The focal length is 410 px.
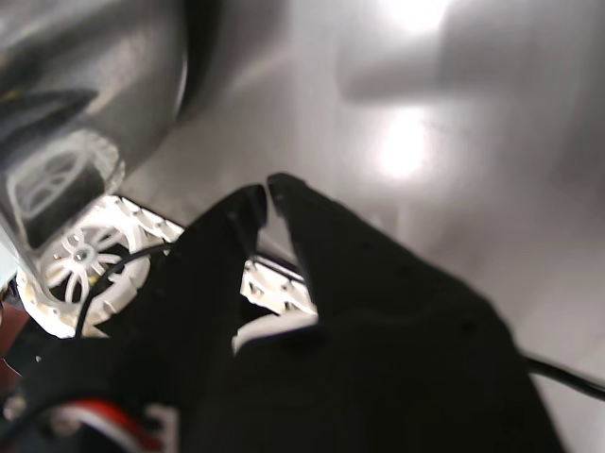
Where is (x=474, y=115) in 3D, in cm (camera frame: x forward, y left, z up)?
(10.5, -5.3, 3.3)

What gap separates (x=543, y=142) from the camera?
0.10 meters

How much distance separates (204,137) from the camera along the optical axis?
186 millimetres

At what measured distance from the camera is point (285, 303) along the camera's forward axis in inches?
8.99

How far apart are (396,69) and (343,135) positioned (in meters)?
0.04

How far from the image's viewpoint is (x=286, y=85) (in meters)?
0.14

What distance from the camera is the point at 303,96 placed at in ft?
0.45

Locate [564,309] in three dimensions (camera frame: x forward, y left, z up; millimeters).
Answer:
(129, -108, -32)

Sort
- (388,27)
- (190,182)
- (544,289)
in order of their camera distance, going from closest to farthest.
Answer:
(388,27)
(544,289)
(190,182)

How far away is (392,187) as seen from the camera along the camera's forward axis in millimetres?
144

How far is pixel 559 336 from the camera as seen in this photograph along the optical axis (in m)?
0.14

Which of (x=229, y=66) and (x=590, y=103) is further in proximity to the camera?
(x=229, y=66)

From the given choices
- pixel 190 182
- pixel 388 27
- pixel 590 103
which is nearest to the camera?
pixel 590 103

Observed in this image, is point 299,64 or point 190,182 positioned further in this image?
point 190,182

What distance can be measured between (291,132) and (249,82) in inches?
1.01

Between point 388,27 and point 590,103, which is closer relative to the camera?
point 590,103

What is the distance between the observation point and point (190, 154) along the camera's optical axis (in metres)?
0.20

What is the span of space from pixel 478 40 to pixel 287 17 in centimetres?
6.0

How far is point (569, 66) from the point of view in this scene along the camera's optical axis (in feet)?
0.25

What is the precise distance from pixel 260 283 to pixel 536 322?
5.94 inches

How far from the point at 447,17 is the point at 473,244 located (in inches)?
3.32

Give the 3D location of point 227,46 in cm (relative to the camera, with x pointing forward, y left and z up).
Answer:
(13.9, 2.5, 6.9)

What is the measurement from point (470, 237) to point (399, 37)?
7.6cm
